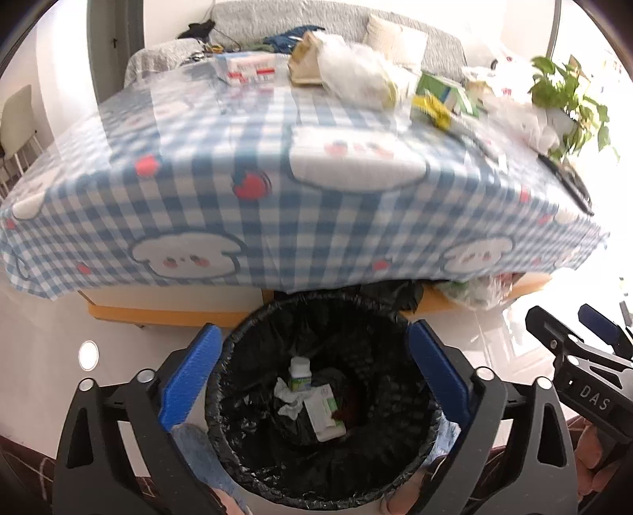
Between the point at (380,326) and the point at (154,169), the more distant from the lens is the point at (380,326).
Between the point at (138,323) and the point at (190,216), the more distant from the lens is the point at (138,323).
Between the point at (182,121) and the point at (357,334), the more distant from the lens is the point at (357,334).
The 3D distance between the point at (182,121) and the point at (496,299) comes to 0.60 meters.
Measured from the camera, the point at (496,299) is 0.41 meters away.
